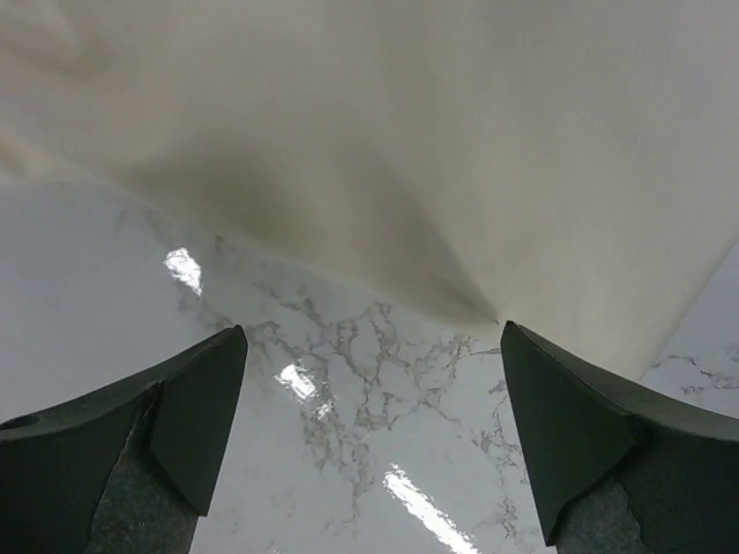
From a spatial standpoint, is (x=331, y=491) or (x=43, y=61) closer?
(x=43, y=61)

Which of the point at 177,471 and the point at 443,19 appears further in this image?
the point at 443,19

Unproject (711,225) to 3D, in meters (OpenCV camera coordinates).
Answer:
(0.145, -0.023, 0.193)

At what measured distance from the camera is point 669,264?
19.5 centimetres

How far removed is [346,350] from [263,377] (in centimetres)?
3.5

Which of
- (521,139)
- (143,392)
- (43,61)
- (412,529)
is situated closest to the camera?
(143,392)

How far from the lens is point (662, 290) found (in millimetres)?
198

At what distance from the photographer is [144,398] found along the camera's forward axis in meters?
0.09

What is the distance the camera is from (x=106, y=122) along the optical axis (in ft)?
0.48

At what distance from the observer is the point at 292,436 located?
188 mm

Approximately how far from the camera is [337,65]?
151 mm

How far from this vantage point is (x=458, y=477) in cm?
20.9

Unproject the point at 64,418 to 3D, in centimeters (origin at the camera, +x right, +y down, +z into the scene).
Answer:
(-5.2, 2.3, 7.5)

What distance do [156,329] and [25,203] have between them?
0.193ft

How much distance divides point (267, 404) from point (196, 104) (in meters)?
0.11

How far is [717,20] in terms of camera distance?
0.17 meters

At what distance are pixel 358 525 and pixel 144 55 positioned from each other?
0.21 m

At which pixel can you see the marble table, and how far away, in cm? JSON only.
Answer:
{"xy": [348, 463], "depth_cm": 19.7}
